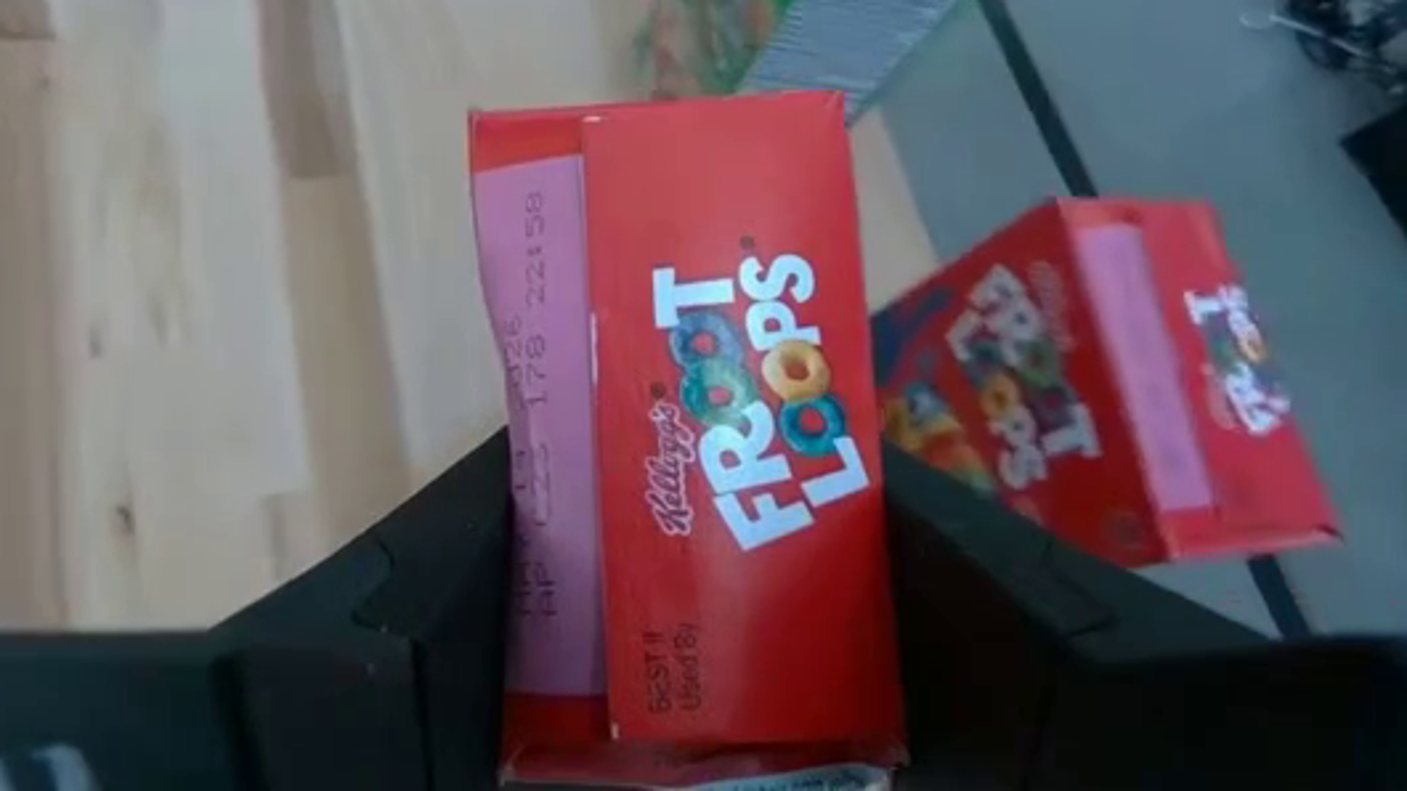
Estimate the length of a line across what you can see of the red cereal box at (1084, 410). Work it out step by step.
Real size ≈ 7.0 cm
Endpoints: (1013, 223), (1143, 562)
Size in the image = √((1143 - 1013)² + (562 - 223)²) = 363 px
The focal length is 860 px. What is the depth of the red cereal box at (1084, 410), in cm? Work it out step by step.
Depth = focal length · real size / size in the image = 860 · 7.0 / 363 = 16.6 cm
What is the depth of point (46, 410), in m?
0.345
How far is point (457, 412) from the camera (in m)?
0.242
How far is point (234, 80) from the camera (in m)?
0.423
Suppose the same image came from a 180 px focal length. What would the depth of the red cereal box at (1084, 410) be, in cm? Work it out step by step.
Depth = focal length · real size / size in the image = 180 · 7.0 / 363 = 3.5 cm
